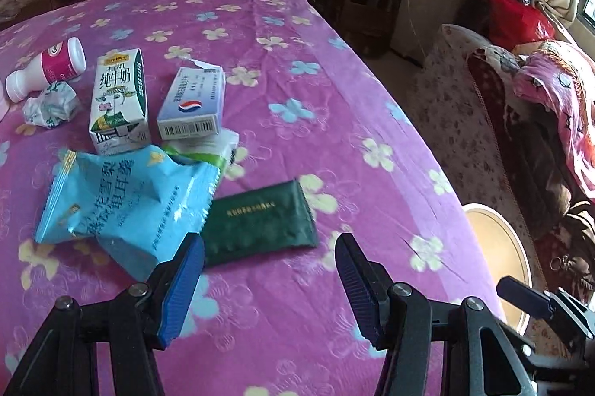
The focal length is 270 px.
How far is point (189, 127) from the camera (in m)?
0.183
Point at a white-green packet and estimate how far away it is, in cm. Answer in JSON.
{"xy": [210, 148], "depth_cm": 19.1}
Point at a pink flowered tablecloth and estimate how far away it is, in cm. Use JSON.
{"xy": [290, 327], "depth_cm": 14.5}
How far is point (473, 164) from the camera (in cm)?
62.3
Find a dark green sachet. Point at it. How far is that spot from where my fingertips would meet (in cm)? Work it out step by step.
Where the fingertips would meet: at (266, 239), depth ≈ 13.1 cm
Dark green sachet: at (262, 222), depth ≈ 16.5 cm
Forward = object depth - fingertip depth = 16.5 - 13.1 = 3.4 cm
Right of the fingertips ≈ -0.3 cm
Down from the fingertips ≈ -0.2 cm
Straight-line distance = sqrt(forward^2 + right^2 + down^2) = sqrt(3.4^2 + (-0.3)^2 + (-0.2)^2) = 3.4 cm
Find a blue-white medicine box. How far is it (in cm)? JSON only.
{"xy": [193, 105], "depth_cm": 19.0}
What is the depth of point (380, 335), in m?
0.062
